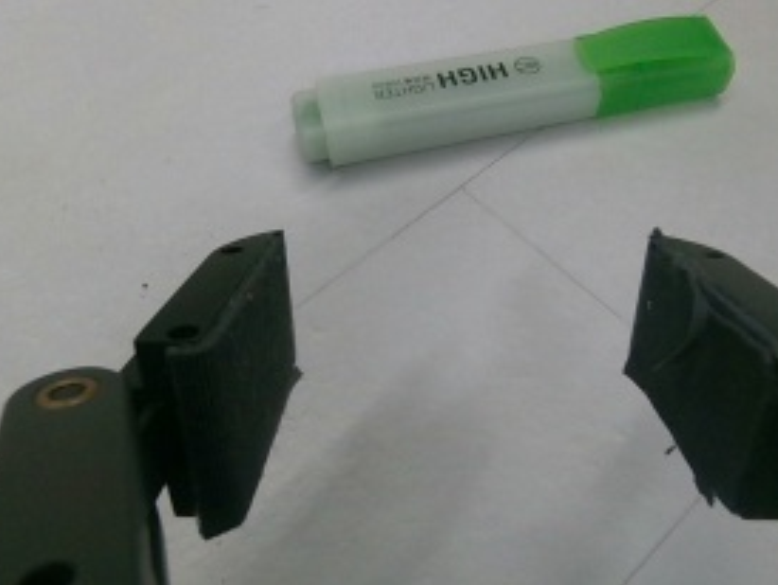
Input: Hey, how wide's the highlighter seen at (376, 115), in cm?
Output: Probably around 2.3 cm.
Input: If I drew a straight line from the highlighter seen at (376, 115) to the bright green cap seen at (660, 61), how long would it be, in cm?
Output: My estimate is 7.8 cm.
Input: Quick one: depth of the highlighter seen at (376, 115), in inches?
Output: Roughly 6.3 in from the viewpoint.
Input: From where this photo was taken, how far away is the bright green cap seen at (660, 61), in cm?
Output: 16.5 cm, roughly.
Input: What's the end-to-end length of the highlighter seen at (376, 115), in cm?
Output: About 11.9 cm.
